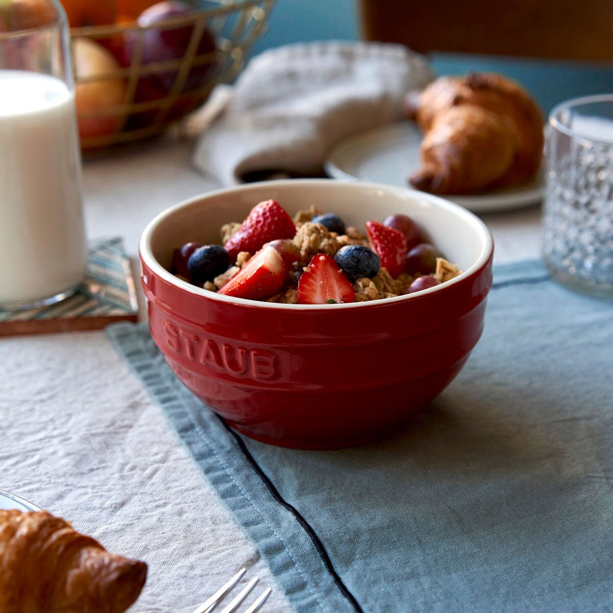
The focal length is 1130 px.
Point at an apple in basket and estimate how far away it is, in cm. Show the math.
Position in the image: (97, 89)
Opposite edges: (91, 40), (103, 135)
Span in pixels = √((103 − 91)² + (135 − 40)²) = 96 px
True span ≈ 6.2 cm
Depth = focal length × true span ÷ span in pixels = 1130 × 6.2 ÷ 96 = 73.0 cm
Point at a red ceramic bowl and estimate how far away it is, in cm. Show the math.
Position in the image: (316, 341)
Opposite edges: (149, 324), (483, 319)
Span in pixels = √((483 − 149)² + (324 − 319)²) = 334 px
True span ≈ 14.5 cm
Depth = focal length × true span ÷ span in pixels = 1130 × 14.5 ÷ 334 = 49.1 cm
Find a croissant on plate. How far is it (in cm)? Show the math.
Position in the image: (475, 134)
Opposite edges: (423, 138), (541, 129)
Span in pixels = √((541 − 423)² + (138 − 129)²) = 118 px
True span ≈ 7.6 cm
Depth = focal length × true span ÷ span in pixels = 1130 × 7.6 ÷ 118 = 72.8 cm
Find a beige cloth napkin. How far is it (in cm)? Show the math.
Position in the image: (307, 106)
Opposite edges: (193, 157), (423, 56)
Span in pixels = √((423 − 193)² + (157 − 56)²) = 251 px
True span ≈ 17.7 cm
Depth = focal length × true span ÷ span in pixels = 1130 × 17.7 ÷ 251 = 79.7 cm
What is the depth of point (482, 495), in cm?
49.2
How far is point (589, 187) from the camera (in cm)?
62.4
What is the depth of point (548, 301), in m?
0.618
